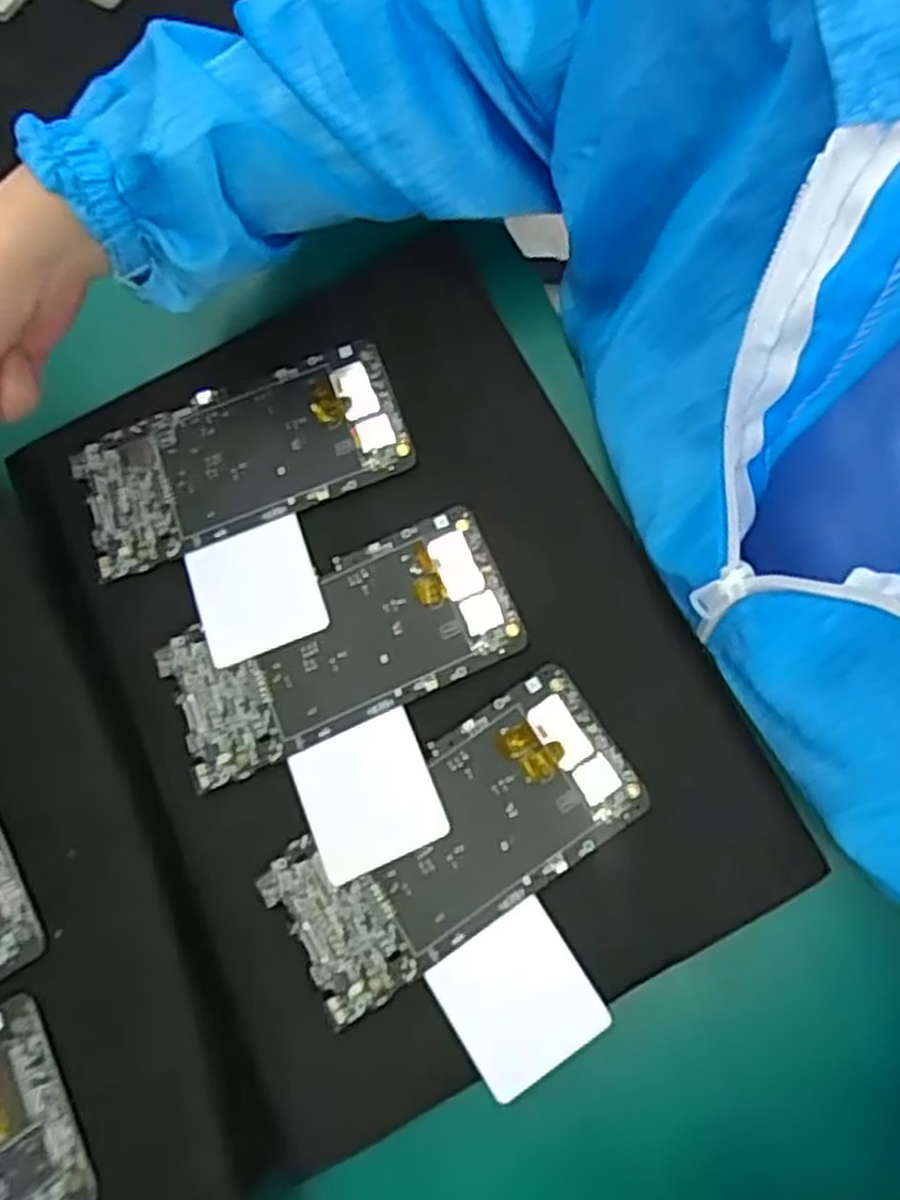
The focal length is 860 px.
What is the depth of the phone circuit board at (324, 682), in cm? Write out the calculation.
Endpoints: (183, 720), (500, 572)
Real size ~ 15.7 cm
Size in the image = sqrt((500 - 183)**2 + (720 - 572)**2) = 350 px
Depth = focal length * real size / size in the image = 860 * 15.7 / 350 = 38.6 cm
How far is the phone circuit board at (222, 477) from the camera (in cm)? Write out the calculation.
Endpoints: (87, 513), (394, 394)
Real size ~ 15.8 cm
Size in the image = sqrt((394 - 87)**2 + (513 - 394)**2) = 329 px
Depth = focal length * real size / size in the image = 860 * 15.8 / 329 = 41.3 cm
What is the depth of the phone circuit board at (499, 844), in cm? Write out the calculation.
Endpoints: (302, 950), (608, 733)
Real size ~ 15.8 cm
Size in the image = sqrt((608 - 302)**2 + (950 - 733)**2) = 375 px
Depth = focal length * real size / size in the image = 860 * 15.8 / 375 = 36.2 cm
